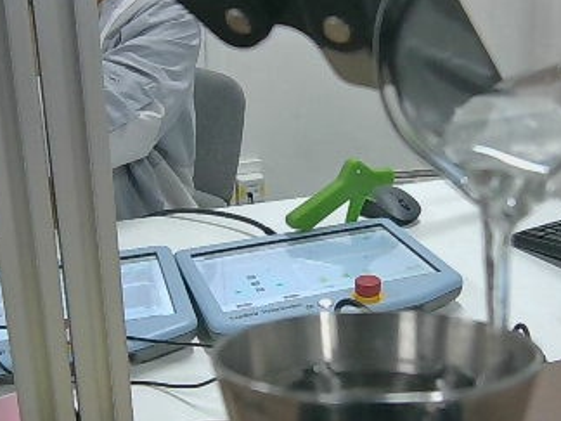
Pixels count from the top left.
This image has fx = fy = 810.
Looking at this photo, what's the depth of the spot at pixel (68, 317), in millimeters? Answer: 454
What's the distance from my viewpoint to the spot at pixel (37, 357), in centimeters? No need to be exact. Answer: 45
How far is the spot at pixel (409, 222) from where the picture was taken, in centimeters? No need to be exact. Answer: 115
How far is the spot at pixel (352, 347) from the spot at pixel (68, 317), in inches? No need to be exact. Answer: 14
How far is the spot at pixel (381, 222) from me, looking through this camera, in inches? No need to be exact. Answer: 42
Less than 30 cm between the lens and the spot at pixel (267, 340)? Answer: yes
